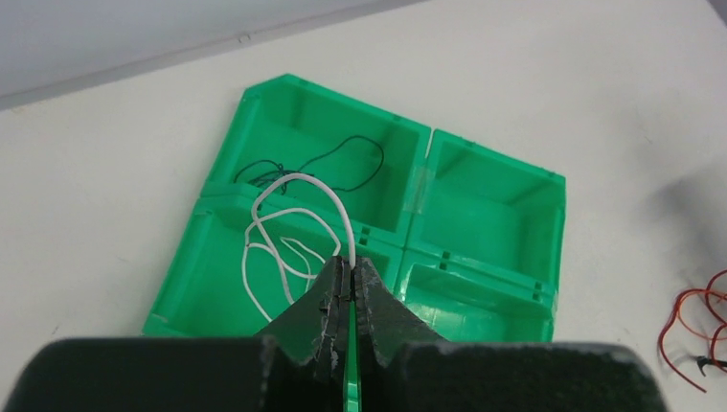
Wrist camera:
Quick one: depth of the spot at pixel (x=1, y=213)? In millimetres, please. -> About 351 millimetres from the camera.
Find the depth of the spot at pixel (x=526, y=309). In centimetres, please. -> 37.9 centimetres.
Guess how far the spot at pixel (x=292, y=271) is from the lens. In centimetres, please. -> About 37.2 centimetres from the camera.
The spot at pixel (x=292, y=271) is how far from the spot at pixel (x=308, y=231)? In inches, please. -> Just about 2.0 inches.
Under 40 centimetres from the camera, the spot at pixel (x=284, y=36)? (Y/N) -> N
